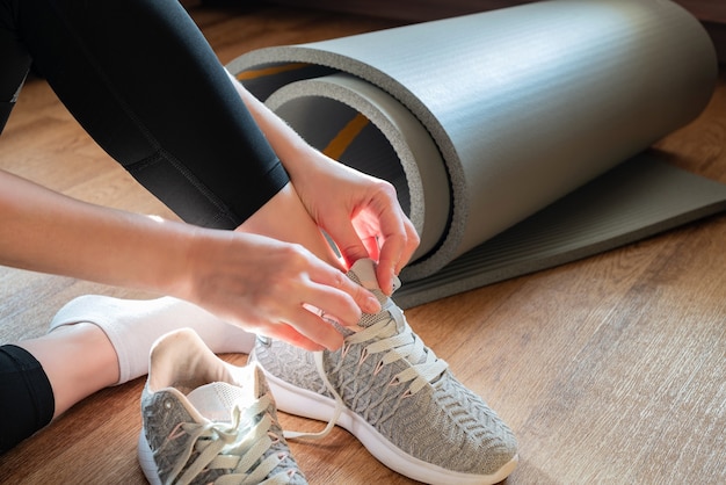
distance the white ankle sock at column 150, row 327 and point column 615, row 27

About 29.9 inches.

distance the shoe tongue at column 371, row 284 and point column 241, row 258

About 6.6 inches.

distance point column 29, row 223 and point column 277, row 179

About 9.1 inches.

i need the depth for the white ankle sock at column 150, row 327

About 49.6 inches.

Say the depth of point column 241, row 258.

About 39.5 inches.

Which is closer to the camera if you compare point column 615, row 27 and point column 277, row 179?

Point column 277, row 179.

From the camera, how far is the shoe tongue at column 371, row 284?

About 44.7 inches.

